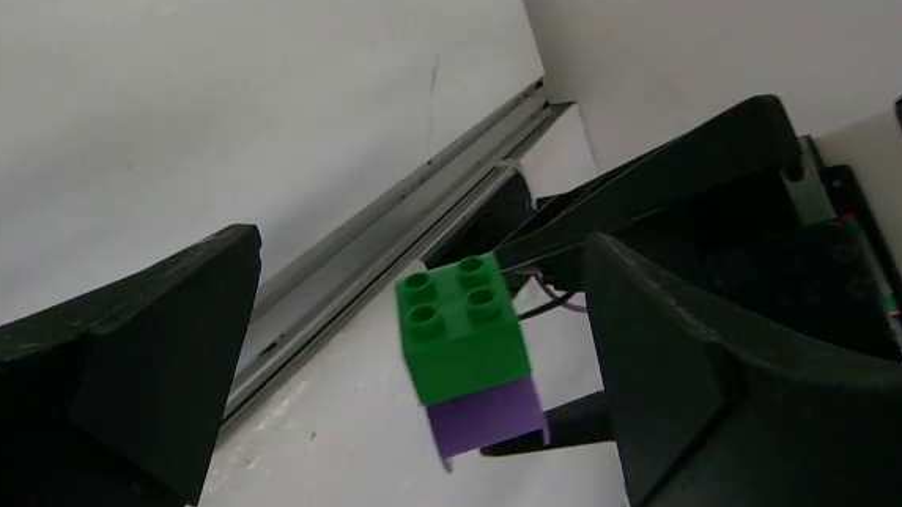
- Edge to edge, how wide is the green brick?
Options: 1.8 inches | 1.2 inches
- 1.2 inches
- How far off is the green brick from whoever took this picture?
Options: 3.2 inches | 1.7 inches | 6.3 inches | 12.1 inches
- 6.3 inches
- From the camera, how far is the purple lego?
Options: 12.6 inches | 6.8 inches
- 6.8 inches
